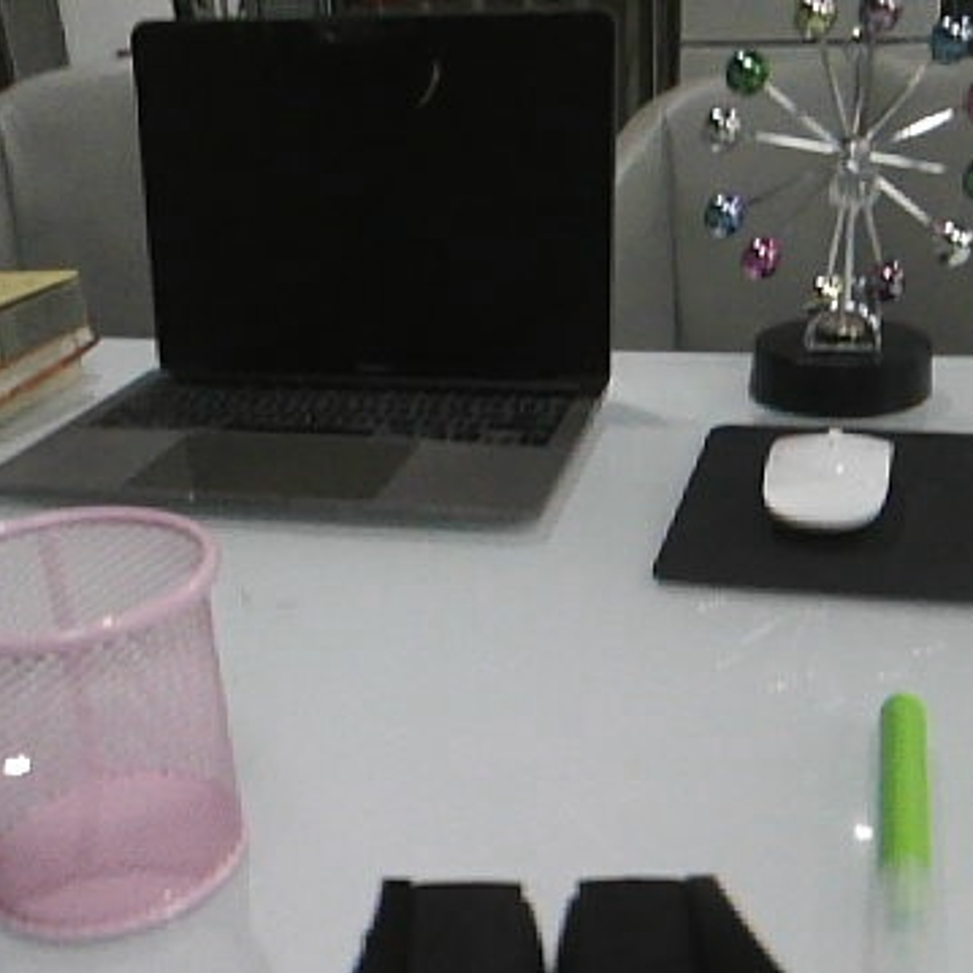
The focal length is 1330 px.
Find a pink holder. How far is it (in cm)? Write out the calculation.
Position in the image: (14, 611)
Opposite edges: (31, 519), (164, 920)
Apparent size = sqrt((164 - 31)^2 + (920 - 519)^2) = 422 px
Real size: about 13.0 cm
Depth = focal length * real size / apparent size = 1330 * 13.0 / 422 = 41.0 cm
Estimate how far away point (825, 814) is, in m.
0.43
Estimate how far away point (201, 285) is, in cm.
85.2
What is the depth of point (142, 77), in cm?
81.8
